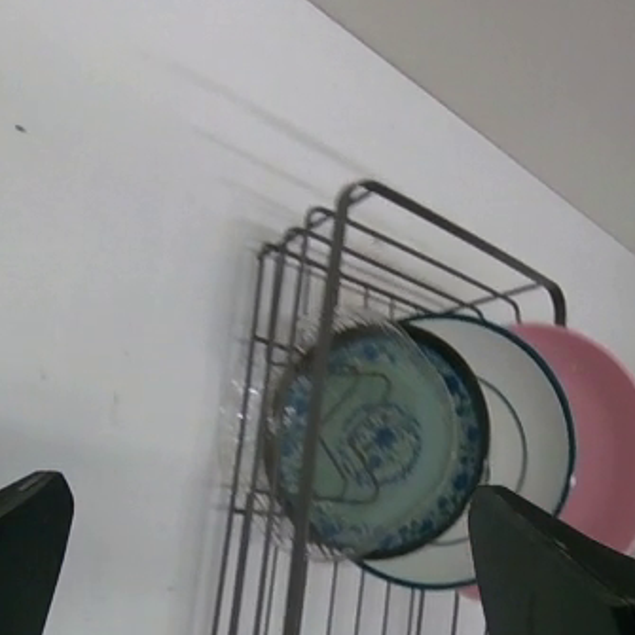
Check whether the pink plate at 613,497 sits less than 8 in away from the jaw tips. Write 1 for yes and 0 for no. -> 0
